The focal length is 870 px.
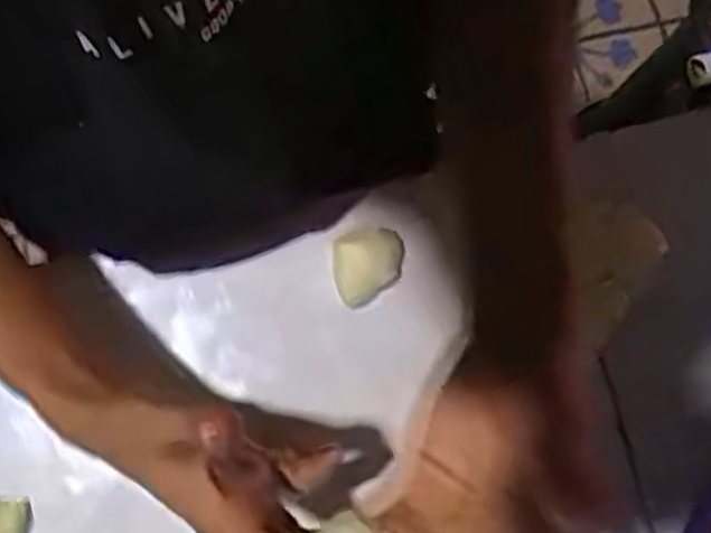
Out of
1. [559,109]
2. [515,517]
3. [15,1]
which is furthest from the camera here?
[15,1]

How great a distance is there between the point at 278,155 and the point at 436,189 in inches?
3.97

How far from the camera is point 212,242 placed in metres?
0.543

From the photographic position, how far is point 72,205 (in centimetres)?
52.5

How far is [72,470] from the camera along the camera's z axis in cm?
54.5

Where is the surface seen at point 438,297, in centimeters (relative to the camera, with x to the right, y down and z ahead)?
(5.3, 2.0, 56.1)

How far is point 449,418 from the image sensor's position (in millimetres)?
370

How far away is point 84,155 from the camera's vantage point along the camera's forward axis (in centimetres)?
52.6

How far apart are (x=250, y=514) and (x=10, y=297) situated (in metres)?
0.163

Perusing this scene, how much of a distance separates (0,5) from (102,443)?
0.263 meters

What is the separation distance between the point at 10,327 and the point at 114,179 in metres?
0.136

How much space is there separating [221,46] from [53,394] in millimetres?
236

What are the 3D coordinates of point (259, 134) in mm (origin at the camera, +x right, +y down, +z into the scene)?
(-60, -82, 542)

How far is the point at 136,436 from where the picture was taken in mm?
393

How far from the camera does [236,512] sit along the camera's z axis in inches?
15.24

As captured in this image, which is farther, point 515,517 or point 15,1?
point 15,1

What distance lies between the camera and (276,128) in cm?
54.1

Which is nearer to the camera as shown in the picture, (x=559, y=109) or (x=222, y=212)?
(x=559, y=109)

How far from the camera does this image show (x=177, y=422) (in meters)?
0.378

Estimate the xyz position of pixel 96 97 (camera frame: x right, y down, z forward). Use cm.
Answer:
(-15.5, -10.1, 52.5)

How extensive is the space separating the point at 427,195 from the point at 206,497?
0.245 meters

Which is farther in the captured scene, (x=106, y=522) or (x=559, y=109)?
(x=106, y=522)

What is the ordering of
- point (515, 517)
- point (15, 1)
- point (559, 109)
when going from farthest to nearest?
point (15, 1) > point (559, 109) > point (515, 517)
